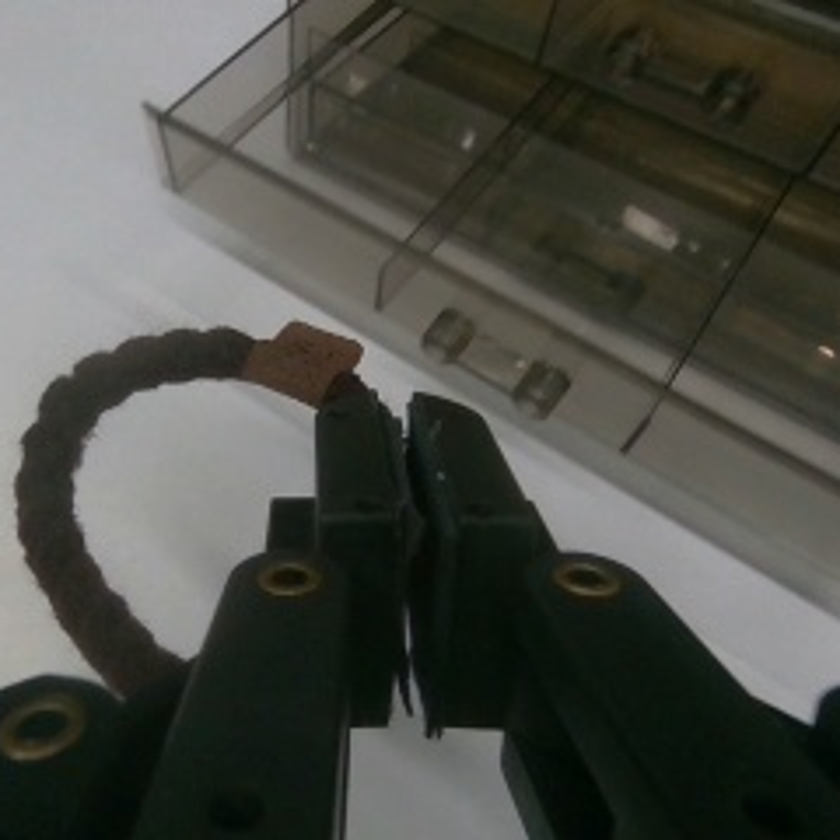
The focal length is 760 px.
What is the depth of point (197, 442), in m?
0.22
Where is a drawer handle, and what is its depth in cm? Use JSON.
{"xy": [722, 89], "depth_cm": 17.3}
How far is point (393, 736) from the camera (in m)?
0.18
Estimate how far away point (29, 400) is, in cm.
22.8
